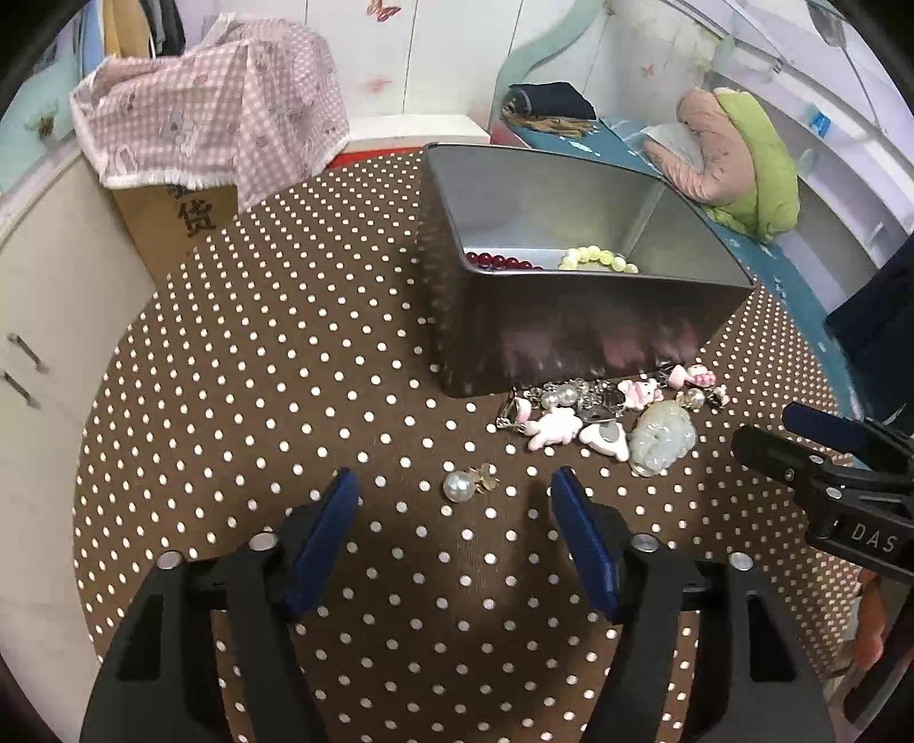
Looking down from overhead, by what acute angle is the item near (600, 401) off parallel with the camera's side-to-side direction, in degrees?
7

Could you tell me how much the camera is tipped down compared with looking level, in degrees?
57

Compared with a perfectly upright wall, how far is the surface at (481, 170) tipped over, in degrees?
1

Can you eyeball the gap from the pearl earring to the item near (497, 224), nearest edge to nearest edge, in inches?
1.1

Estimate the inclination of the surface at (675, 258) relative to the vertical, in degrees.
2

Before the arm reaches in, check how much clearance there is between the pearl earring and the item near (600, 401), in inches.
0.6

